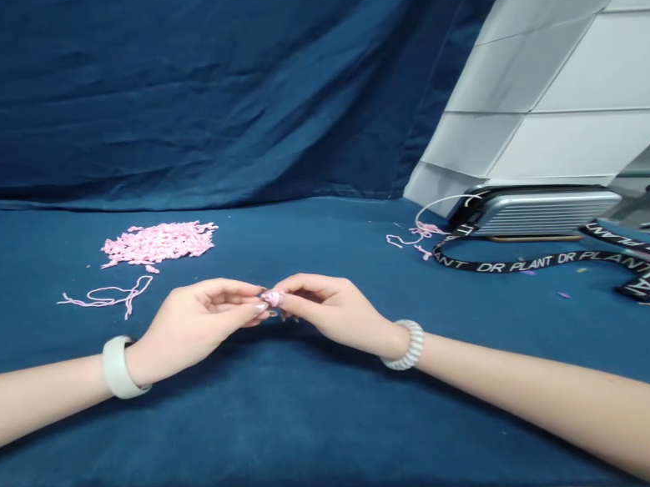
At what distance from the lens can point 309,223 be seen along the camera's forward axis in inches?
23.72

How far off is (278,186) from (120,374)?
0.61 meters

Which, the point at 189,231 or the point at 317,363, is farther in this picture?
the point at 189,231

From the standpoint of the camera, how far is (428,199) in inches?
30.11

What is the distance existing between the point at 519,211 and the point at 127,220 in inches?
29.14

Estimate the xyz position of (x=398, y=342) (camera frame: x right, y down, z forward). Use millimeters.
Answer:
(56, 107, 240)

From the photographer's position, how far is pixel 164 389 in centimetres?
19.6

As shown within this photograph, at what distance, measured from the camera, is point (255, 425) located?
0.20 meters

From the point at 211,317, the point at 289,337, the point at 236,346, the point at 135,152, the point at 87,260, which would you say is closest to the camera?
the point at 211,317

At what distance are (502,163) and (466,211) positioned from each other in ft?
0.38

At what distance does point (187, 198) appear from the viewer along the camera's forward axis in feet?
1.95

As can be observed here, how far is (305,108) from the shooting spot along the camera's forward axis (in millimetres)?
561

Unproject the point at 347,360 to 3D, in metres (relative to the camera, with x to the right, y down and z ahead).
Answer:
(0.021, 0.157, 0.279)

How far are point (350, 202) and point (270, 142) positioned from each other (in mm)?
304

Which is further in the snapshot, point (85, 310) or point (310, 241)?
point (310, 241)

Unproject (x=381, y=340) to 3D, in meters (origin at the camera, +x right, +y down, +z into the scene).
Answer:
(0.043, 0.106, 0.237)

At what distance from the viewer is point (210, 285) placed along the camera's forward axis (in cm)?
20.7

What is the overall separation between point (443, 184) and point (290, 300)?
0.59m

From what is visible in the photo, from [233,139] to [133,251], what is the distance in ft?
1.29

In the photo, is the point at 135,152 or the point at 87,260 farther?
the point at 135,152

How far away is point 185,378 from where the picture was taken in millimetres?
211

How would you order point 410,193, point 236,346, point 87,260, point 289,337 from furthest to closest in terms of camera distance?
point 410,193 > point 87,260 > point 289,337 > point 236,346

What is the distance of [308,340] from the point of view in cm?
28.9
